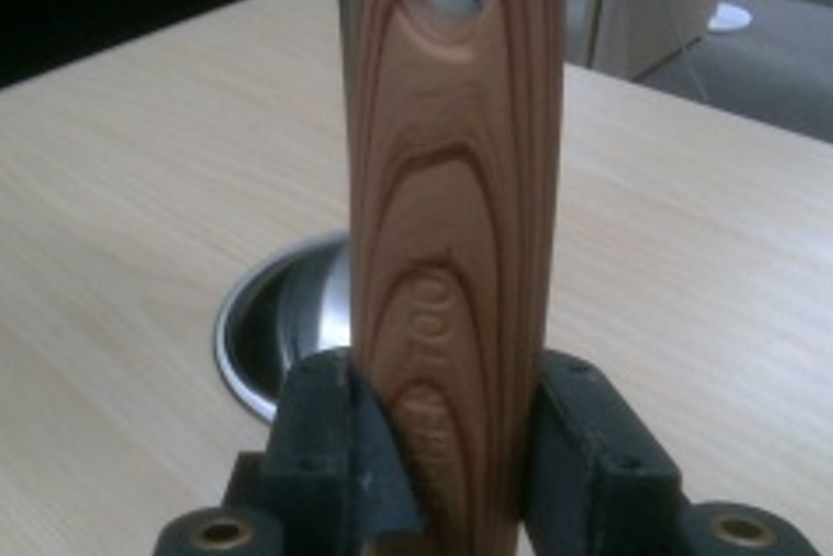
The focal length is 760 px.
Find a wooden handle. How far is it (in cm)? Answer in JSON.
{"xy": [453, 78], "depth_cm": 7.7}
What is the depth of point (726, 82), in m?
2.076
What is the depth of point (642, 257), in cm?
38.1
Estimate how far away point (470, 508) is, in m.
0.094
